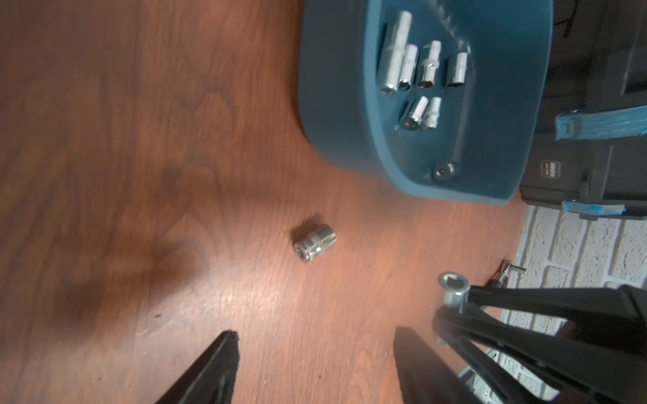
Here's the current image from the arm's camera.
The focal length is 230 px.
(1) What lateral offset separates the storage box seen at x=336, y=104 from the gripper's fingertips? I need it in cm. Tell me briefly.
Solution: Just about 0.7 cm to the right.
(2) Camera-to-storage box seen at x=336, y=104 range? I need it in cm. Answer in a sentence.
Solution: I'd say 9.5 cm.
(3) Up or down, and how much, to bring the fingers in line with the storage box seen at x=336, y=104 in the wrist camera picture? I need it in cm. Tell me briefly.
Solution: Looks like 8.0 cm up.
